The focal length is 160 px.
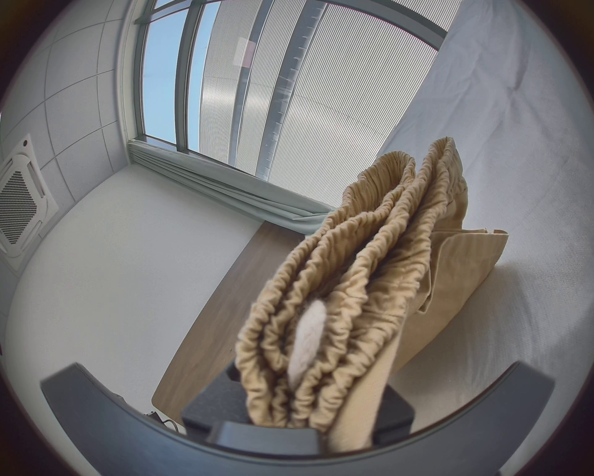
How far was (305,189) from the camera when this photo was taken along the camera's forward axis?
3.763ft

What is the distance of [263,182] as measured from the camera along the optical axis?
1.120 metres

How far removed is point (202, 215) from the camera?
1.260 metres

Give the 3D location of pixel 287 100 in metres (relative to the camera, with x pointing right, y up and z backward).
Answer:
(-0.053, 0.851, -0.807)

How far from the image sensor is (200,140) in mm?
1208

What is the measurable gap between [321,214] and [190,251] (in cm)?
99.9

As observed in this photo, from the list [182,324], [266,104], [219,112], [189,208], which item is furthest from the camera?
[189,208]

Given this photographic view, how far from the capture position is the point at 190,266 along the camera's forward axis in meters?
0.964

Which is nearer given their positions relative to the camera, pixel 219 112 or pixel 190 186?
pixel 219 112

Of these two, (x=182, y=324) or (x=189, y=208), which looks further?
(x=189, y=208)

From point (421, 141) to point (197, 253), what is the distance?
52.31 inches

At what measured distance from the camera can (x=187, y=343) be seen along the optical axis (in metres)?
0.657

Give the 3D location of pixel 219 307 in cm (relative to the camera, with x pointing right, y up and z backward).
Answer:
(-44.4, -39.8, -83.8)

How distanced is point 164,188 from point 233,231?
3.151 feet

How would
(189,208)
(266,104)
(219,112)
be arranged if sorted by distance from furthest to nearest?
(189,208) > (219,112) > (266,104)

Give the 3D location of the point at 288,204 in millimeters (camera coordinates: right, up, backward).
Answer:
(-59, 255, -1175)

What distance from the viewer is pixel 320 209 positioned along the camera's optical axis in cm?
115.3

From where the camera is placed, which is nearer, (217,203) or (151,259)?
(151,259)

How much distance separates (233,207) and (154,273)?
2.712 ft

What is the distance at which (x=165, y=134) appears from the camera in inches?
49.68

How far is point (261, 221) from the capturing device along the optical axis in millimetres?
1376

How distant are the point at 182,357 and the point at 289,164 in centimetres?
134.6

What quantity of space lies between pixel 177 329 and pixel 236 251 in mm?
645
